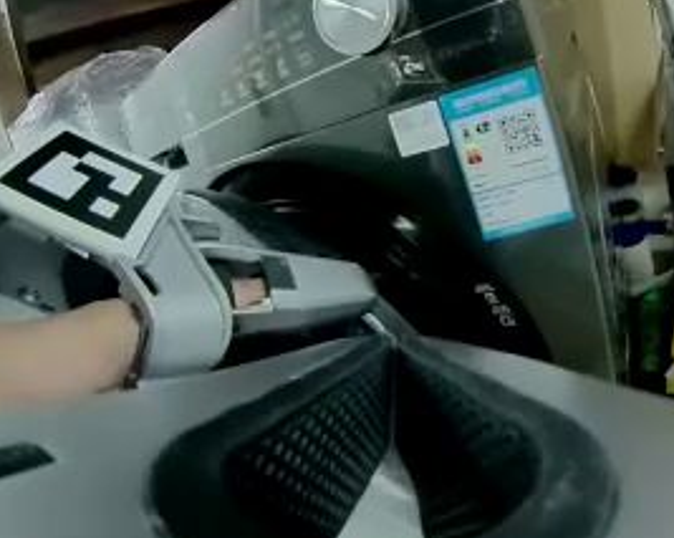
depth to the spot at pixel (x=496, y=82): 0.202 m.
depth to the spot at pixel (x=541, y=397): 0.078 m.
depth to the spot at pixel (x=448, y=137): 0.239 m.
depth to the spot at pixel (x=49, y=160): 0.134 m.
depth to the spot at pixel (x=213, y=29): 0.301 m.
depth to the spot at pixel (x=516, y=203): 0.242 m.
